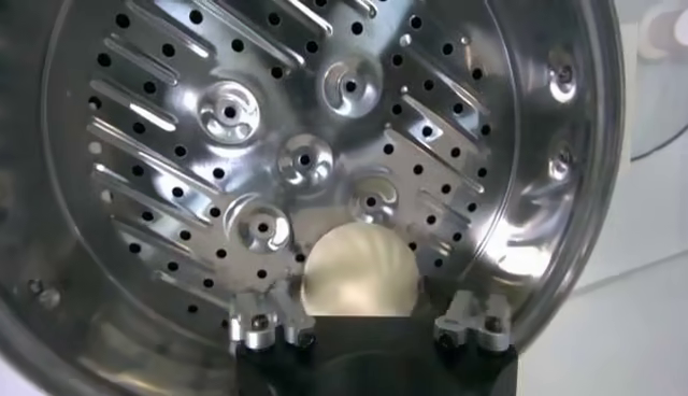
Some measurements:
Q: What's the distance to the surface at x=155, y=326 from the camera position? (Unit: cm) No need to be exact.
A: 23 centimeters.
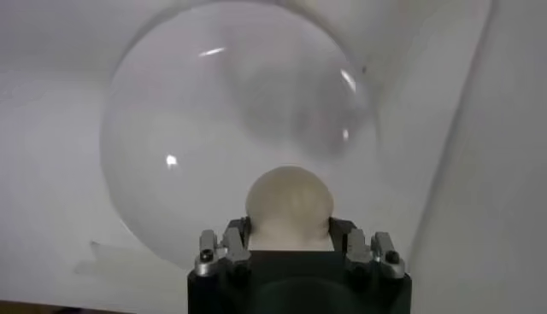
Q: What's the distance to the plate at x=197, y=128 from the camera position? (Unit: cm) No need to be exact.
A: 32 centimeters.
